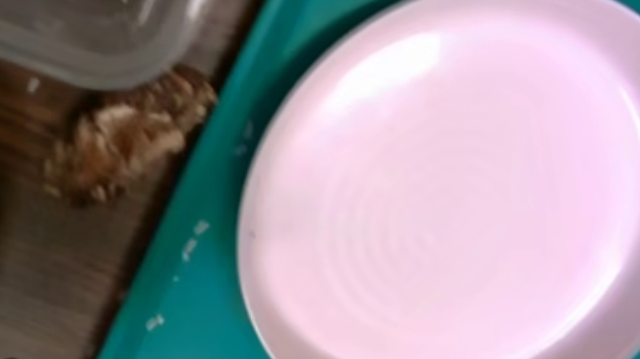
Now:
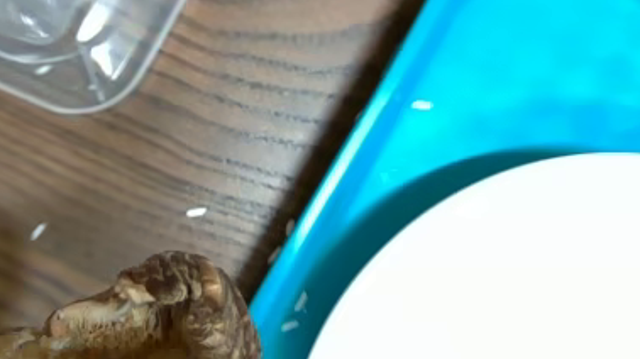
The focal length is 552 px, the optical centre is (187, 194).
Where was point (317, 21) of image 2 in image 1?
out of view
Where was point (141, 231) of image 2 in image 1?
[115, 77]
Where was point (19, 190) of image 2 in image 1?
[10, 49]
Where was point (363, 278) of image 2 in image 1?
[298, 104]
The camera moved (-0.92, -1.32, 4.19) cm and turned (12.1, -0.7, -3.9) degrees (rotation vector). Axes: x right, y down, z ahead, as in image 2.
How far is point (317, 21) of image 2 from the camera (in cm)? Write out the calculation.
In image 1: out of view, so can't triangulate
Depth ≈ 17.5 cm
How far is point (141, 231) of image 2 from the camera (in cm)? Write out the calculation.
In image 1: (115, 77)
Lens distortion: small
With the camera's turn undone = (115, 77) rotated by (-12.1, 0.7, 3.9) degrees = (127, 191)
Disparity in y = 191 - 231 = -40 px
Pixels from centre = 191 - 194 = -3 px
Depth = (focal length × move down - pixels from centre × move ahead) / disparity = (552 × (-1.32) - (-3) × 4.19) / (-40) = (-728.64 - (-12.57)) / (-40) = -716.07 / (-40) = 17.9 cm
